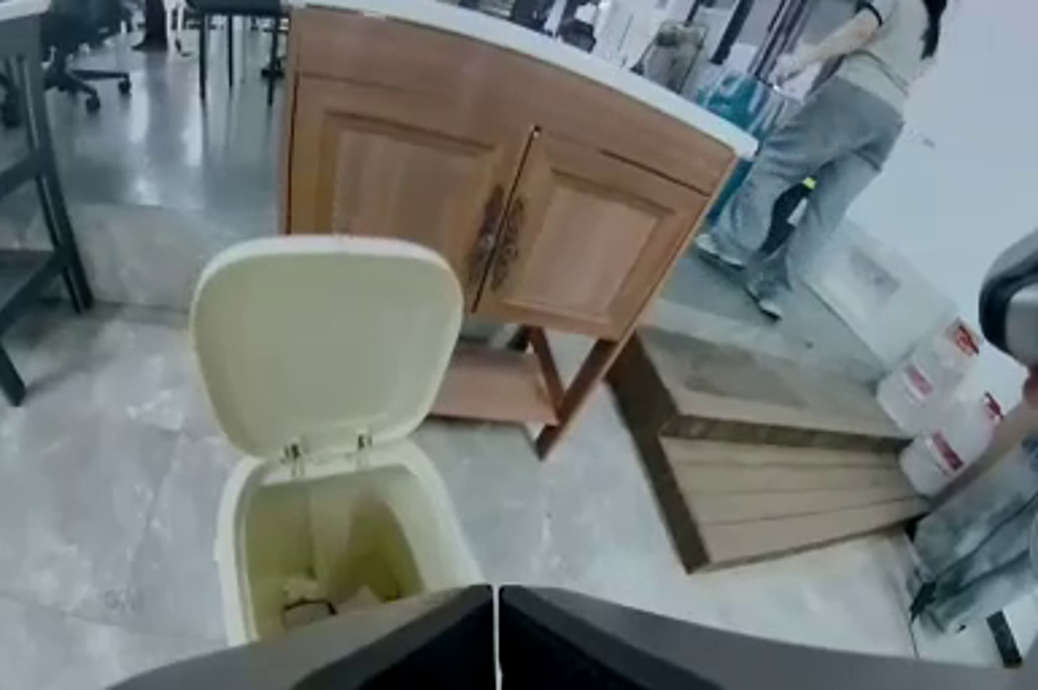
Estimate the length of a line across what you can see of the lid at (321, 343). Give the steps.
True size ≈ 18.2 cm
Edges: (196, 353), (457, 334)
Size in pixels = sqrt((457 - 196)^2 + (353 - 334)^2) = 262 px
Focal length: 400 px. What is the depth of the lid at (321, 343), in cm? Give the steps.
Depth = focal length * true size / size in pixels = 400 * 18.2 / 262 = 27.8 cm
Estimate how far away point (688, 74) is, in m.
3.79
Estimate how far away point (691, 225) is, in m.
0.54
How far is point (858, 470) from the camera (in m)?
1.23
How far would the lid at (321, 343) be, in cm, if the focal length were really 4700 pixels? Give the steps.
Depth = focal length * true size / size in pixels = 4700 * 18.2 / 262 = 326.5 cm
